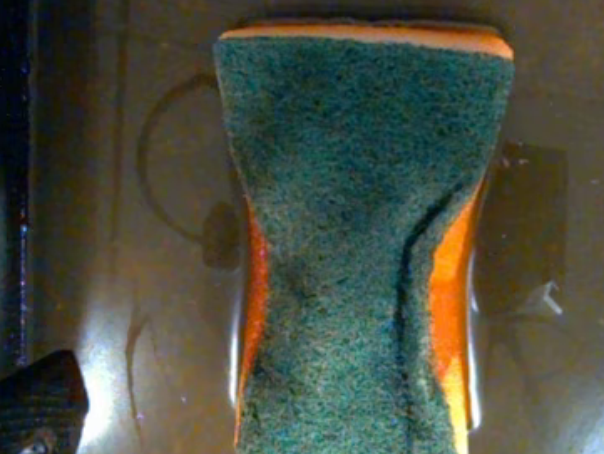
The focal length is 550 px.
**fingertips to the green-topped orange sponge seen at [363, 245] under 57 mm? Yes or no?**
yes

